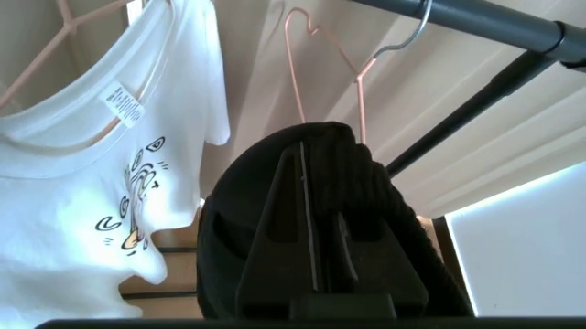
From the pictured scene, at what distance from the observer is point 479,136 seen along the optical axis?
0.901 meters

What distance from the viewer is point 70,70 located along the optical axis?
1.824ft

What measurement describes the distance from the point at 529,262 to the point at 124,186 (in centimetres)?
146.8

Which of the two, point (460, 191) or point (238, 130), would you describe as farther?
point (460, 191)

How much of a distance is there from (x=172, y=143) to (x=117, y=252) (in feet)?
0.660

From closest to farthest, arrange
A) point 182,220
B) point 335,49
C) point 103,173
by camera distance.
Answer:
1. point 103,173
2. point 335,49
3. point 182,220

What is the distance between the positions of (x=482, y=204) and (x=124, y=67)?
158.9 centimetres

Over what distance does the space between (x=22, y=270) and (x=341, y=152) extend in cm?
34.9

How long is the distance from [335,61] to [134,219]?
452 mm

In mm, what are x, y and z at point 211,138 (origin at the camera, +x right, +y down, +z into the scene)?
(-177, -57, 659)

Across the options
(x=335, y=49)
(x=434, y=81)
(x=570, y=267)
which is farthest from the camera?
(x=570, y=267)

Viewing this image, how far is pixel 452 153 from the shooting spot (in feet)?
3.307

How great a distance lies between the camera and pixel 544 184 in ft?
3.864

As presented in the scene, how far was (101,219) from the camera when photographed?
377mm

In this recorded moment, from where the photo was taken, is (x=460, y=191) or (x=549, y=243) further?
(x=460, y=191)

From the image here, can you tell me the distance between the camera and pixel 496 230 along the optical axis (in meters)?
1.345

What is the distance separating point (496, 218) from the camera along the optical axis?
1.351 m

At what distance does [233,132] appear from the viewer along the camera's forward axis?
2.419ft

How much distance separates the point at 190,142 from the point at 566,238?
133.7 centimetres

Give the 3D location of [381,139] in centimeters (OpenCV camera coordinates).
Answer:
(25.9, -7.3, 87.7)

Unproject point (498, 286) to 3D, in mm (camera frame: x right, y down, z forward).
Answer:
(902, 538, 1305)

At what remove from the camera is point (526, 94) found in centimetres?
72.5

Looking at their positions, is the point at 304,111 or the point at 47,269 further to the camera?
the point at 304,111
